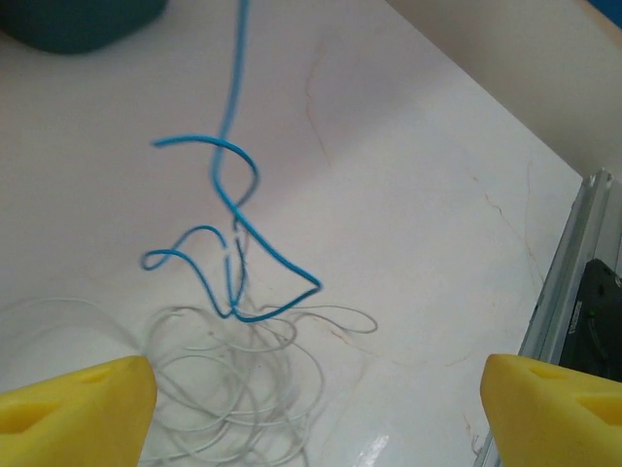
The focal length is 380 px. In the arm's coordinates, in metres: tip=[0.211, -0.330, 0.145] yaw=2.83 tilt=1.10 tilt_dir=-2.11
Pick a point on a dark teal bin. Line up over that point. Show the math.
Dark teal bin: at (59, 26)
Spot straight below the gripper: (216, 436)
Error right in the image ≈ -0.141 m
Error up in the image ≈ 0.228 m
Image right, in the arm's axes = (cos(yaw), sin(yaw)) = (cos(2.83), sin(2.83)) = (-0.952, 0.307)
Image up, in the arm's axes = (-sin(yaw), cos(yaw)) = (-0.307, -0.952)
Move = error right * image right + error up * image up = -0.141 * (-0.952, 0.307) + 0.228 * (-0.307, -0.952) = (0.064, -0.260) m
Goal = tip + move = (0.211, -0.330) + (0.064, -0.260) = (0.275, -0.590) m
Length of the move = sqrt(0.064^2 + (-0.260)^2) = 0.268 m
Lined up already (within 0.02 m)? 0.268 >= 0.02, so no
